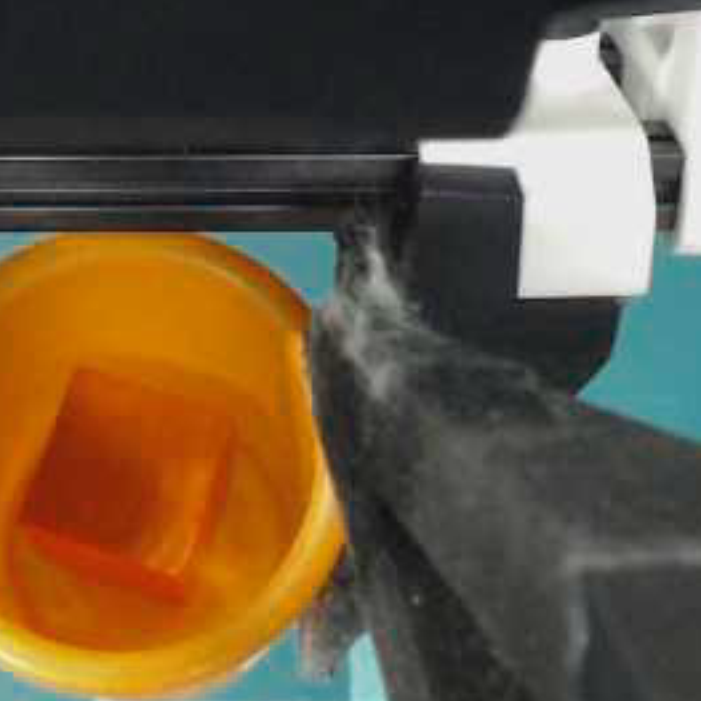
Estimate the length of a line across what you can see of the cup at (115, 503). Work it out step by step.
True size ~ 4.3 cm
Edge pixels: (115, 235), (115, 699)
Apparent size = 699 - 235 = 464 px
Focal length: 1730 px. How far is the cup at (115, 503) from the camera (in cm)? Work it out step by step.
Depth = focal length * true size / apparent size = 1730 * 4.3 / 464 = 16.0 cm
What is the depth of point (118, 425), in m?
0.169
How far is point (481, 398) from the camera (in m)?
0.118
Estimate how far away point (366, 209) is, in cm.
16.0
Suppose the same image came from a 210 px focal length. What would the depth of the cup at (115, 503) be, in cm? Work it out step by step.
Depth = focal length * true size / apparent size = 210 * 4.3 / 464 = 1.9 cm
